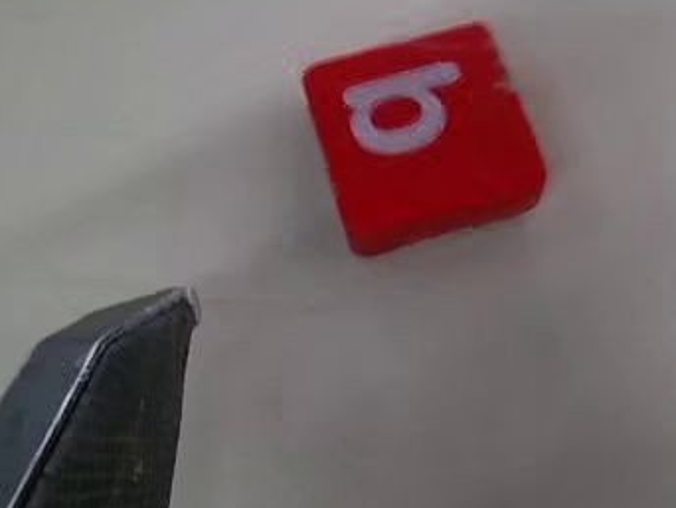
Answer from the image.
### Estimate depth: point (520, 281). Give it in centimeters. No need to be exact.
11 cm.

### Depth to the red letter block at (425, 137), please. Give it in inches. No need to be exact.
5 in, roughly.

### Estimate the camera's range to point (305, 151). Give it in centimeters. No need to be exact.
Roughly 12 cm.

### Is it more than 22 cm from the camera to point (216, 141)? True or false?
False.

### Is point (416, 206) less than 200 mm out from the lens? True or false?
True.

